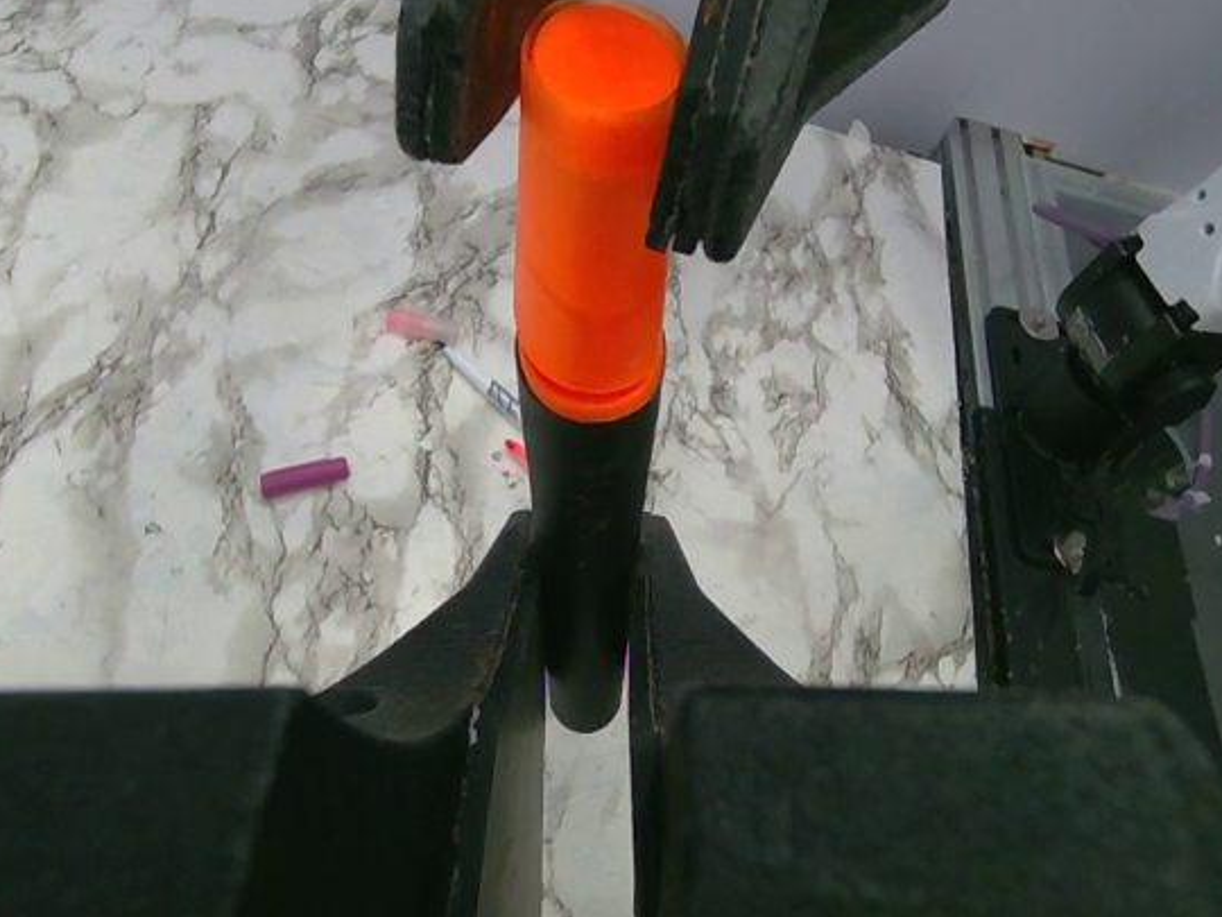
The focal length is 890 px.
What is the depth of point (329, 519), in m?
0.43
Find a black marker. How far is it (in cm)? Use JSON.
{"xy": [584, 549], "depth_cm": 11.9}
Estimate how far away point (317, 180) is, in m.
0.55
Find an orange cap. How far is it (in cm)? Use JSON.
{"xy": [591, 209], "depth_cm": 7.8}
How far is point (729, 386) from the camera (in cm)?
53.9
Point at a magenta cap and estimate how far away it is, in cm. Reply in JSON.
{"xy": [306, 476], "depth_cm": 43.2}
